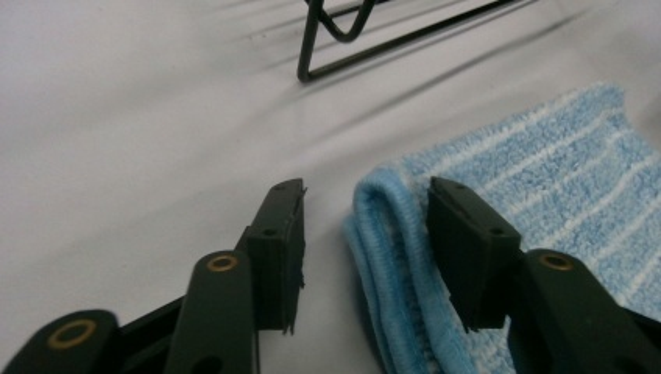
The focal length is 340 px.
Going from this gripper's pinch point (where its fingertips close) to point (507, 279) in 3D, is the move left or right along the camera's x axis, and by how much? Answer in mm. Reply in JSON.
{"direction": "right", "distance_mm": 27}

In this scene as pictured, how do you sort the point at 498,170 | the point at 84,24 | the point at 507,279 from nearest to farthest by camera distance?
1. the point at 507,279
2. the point at 498,170
3. the point at 84,24

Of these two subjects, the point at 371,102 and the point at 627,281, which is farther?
the point at 371,102

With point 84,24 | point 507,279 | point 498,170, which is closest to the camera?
point 507,279

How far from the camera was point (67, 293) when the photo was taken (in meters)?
0.096

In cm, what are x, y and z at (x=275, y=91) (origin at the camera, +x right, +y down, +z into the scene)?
(-2.3, -4.0, 13.9)

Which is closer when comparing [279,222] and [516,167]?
[279,222]

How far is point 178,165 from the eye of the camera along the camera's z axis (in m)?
0.118

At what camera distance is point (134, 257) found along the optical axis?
4.07 inches

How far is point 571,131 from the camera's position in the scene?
121mm

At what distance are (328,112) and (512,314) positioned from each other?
0.099 metres

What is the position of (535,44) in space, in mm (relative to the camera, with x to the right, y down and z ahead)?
(118, -83, 194)

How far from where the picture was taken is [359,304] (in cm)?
11.3

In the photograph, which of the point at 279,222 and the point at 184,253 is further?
the point at 184,253

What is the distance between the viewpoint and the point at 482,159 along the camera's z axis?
103 mm

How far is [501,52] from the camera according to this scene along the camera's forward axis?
184 millimetres

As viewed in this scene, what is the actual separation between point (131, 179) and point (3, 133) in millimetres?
42

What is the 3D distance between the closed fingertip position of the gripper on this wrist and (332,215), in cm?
1.4

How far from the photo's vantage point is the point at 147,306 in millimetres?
99

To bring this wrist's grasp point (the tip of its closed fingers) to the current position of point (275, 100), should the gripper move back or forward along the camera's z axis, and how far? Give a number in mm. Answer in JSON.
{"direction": "forward", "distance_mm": 24}

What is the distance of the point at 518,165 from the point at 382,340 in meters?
0.070

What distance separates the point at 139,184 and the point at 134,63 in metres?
0.051

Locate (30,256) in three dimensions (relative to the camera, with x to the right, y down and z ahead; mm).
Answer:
(-87, 20, 97)

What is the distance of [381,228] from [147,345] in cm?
6.5

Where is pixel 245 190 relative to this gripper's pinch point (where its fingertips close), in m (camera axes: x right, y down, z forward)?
(-0.040, -0.006, 0.006)

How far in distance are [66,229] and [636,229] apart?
191 millimetres

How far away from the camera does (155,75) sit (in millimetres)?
129
